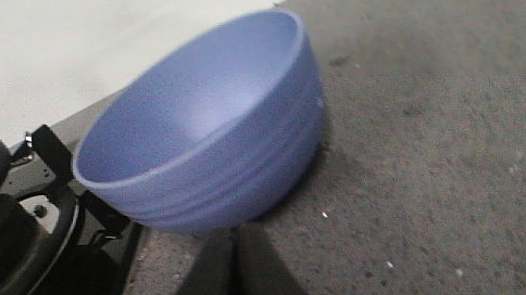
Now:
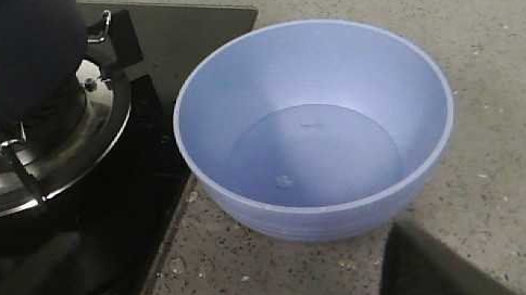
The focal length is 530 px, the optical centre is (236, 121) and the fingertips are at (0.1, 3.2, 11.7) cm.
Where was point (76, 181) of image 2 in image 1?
[33, 291]
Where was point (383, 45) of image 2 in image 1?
[246, 27]
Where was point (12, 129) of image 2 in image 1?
out of view
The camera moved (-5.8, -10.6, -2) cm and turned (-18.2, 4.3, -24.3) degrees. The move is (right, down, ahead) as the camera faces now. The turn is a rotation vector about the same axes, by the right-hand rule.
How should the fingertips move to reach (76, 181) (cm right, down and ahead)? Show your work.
In image 1: (33, 291)
Lens distortion: small
Corrected for the turn = (33, 291) rotated by (18.2, -4.3, 24.3) degrees = (-26, 18)
Parallax in y = 18 - 181 = -163 px
Pixels from centre = 18 - 121 = -103 px
Depth = (focal length × move down - pixels from centre × move ahead) / parallax = (530 × (-10.6) - (-103) × (-2)) / (-163) = (-5618 - 206) / (-163) = -5824 / (-163) = 35.7 cm
Right of the camera = (x - centre x) × depth / focal length = (76 - 236) × 35.7 / 530 = -10.8 cm
Down from the camera = (y - centre y) × depth / focal length = (181 - 121) × 35.7 / 530 = 4.0 cm
From the fingertips = (right, down, depth) - fingertips = (-10.8, 4.0, 35.7) - (0.1, 3.2, 11.7) = (-10.9, 0.8, 24.0) cm
Between the fingers? no
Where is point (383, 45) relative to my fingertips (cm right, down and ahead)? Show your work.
In image 1: (246, 27)
Lens distortion: small
Corrected for the turn = (246, 27) rotated by (18.2, -4.3, 24.3) degrees = (286, -152)
Parallax in y = -152 - 45 = -197 px
Pixels from centre = -152 - 121 = -273 px
Depth = (focal length × move down - pixels from centre × move ahead) / parallax = (530 × (-10.6) - (-273) × (-2)) / (-197) = (-5618 - 546) / (-197) = -6164 / (-197) = 31.3 cm
Right of the camera = (x - centre x) × depth / focal length = (383 - 236) × 31.3 / 530 = 8.7 cm
Down from the camera = (y - centre y) × depth / focal length = (45 - 121) × 31.3 / 530 = -4.5 cm
From the fingertips = (right, down, depth) - fingertips = (8.7, -4.5, 31.3) - (0.1, 3.2, 11.7) = (8.6, -7.7, 19.6) cm
Between the fingers? no
